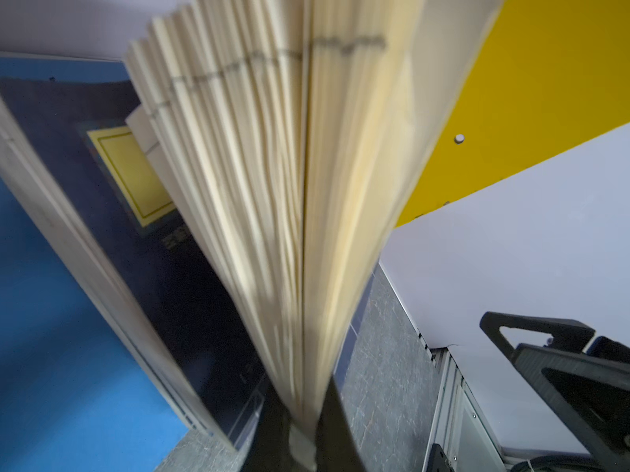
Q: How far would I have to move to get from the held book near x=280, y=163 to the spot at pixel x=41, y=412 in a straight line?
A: roughly 13.2 centimeters
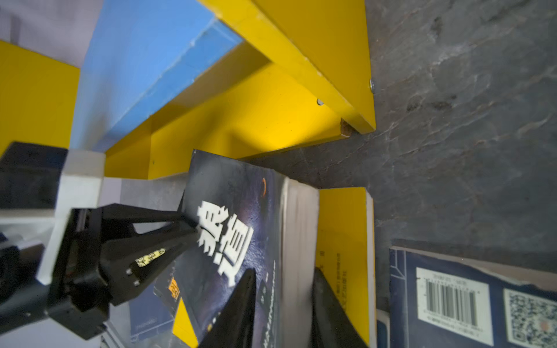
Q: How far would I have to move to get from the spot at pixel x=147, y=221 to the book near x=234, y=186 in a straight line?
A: roughly 11.5 centimeters
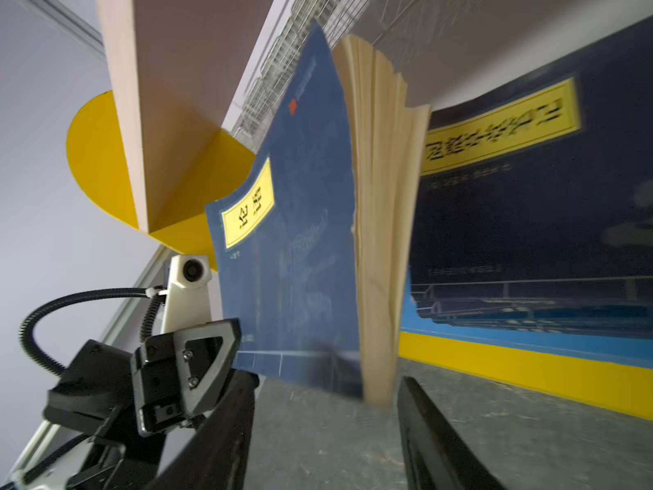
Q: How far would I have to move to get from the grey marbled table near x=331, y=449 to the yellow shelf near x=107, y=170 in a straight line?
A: roughly 51.8 centimeters
